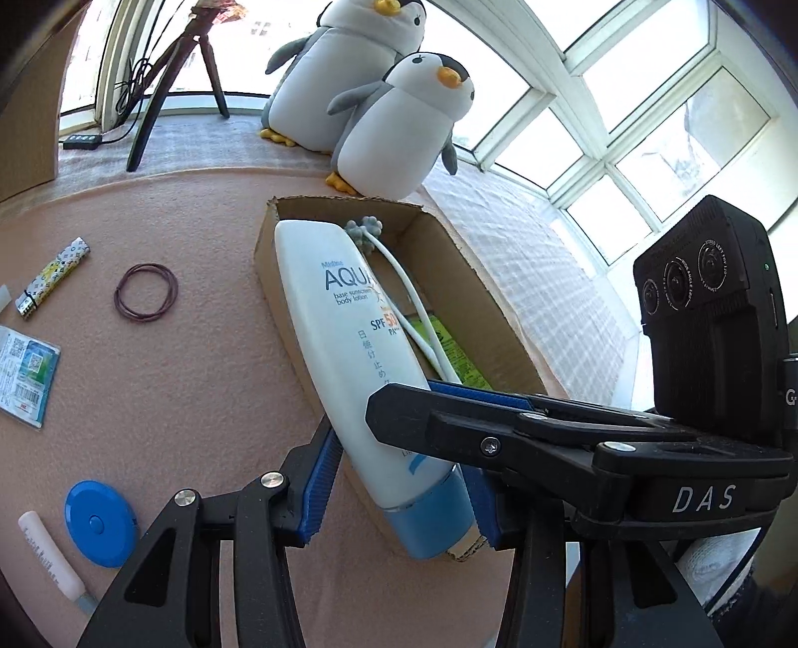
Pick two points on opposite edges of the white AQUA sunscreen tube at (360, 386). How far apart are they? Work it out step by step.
Real size ≈ 3.8 cm
Opposite edges: (323, 405), (417, 360)
Size in pixels = √((417 - 323)² + (405 - 360)²) = 104 px
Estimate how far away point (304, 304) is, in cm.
10.0
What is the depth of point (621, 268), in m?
1.153
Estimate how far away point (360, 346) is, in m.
0.103
